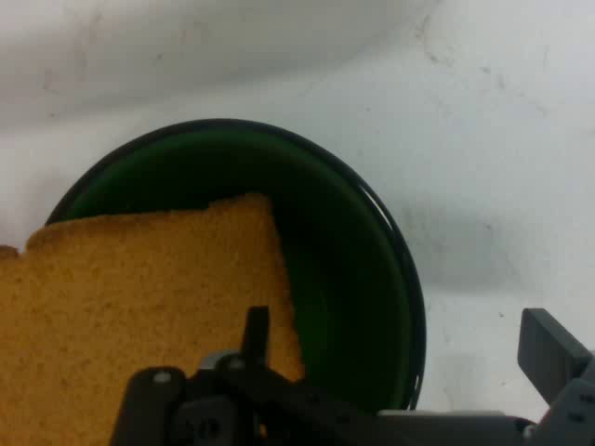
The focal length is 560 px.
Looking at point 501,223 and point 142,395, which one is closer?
point 142,395

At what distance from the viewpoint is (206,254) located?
22.0 centimetres

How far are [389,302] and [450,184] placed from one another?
74 millimetres

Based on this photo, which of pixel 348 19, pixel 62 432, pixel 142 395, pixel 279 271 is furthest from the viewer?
pixel 348 19

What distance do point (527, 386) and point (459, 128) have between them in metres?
0.116

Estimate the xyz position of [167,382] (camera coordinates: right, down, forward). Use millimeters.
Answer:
(-27, 33, 118)

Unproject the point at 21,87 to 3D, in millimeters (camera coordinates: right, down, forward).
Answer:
(-144, -70, 296)

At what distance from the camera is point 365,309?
0.224m

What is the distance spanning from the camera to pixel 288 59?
271 millimetres

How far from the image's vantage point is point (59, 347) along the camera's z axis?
20.1 cm

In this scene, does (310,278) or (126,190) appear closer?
(126,190)

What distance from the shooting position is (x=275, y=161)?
0.701ft

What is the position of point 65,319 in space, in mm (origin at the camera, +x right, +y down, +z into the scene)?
(-83, 35, 203)

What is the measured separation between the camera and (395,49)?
0.860 feet

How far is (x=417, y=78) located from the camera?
0.259 meters

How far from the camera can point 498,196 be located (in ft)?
0.818

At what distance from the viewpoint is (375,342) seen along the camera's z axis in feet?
0.714

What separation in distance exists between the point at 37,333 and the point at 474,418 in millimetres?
156

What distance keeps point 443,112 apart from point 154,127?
14.0 centimetres

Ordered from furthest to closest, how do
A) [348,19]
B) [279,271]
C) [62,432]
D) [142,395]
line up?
[348,19] → [279,271] → [62,432] → [142,395]

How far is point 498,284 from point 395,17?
13.1 cm

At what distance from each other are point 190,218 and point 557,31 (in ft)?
0.589

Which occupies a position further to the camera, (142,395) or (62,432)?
(62,432)
